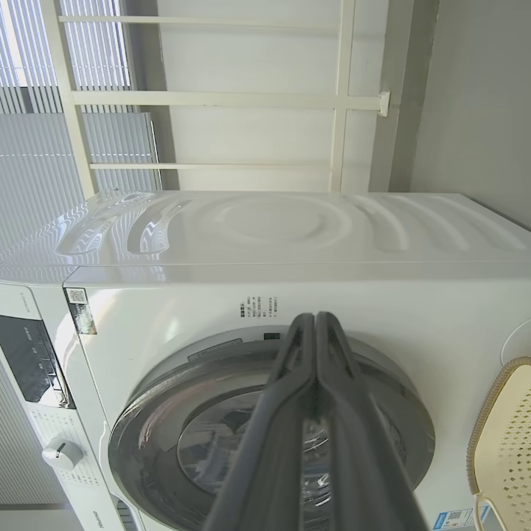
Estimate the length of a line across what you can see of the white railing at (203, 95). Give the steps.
Actual size: about 74.9 cm
Endpoints: (60, 99), (348, 91)
Size in the image = sqrt((348 - 60)^2 + (99 - 91)^2) = 288 px
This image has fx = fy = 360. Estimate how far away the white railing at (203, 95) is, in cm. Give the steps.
Distance = focal length * actual size / size in the image = 360 * 74.9 / 288 = 93.6 cm
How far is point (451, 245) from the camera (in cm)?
50.2
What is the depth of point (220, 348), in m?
0.423
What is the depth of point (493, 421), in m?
0.490
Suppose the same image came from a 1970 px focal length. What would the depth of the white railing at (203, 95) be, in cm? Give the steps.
Distance = focal length * actual size / size in the image = 1970 * 74.9 / 288 = 512.3 cm
